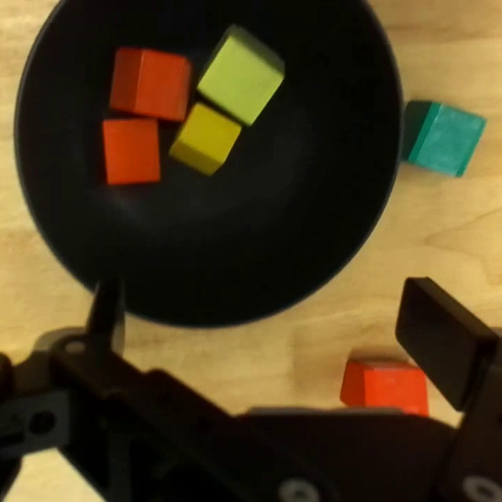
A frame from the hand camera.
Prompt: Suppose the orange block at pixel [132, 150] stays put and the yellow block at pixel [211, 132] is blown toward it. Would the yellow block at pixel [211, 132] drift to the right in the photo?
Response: no

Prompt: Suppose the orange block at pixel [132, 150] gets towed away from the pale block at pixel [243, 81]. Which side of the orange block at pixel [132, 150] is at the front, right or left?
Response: left

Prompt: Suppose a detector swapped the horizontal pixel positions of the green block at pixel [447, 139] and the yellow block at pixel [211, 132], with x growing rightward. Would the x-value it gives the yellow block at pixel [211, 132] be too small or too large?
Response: too large

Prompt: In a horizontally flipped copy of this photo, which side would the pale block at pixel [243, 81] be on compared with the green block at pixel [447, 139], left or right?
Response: right

